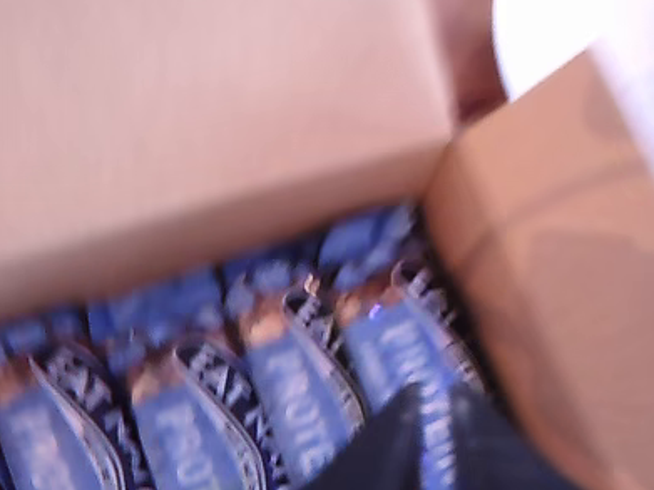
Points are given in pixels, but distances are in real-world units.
The distance separating the spot at (380, 462) and the spot at (422, 146) is roughly 12 cm.
Between the spot at (303, 27) and the spot at (245, 256), the more distant from the lens is the spot at (245, 256).
The distance from the camera to the spot at (651, 44) comes out to 32 cm.
The spot at (380, 462) and the spot at (422, 146) differ in depth, and the closer of them is the spot at (380, 462).
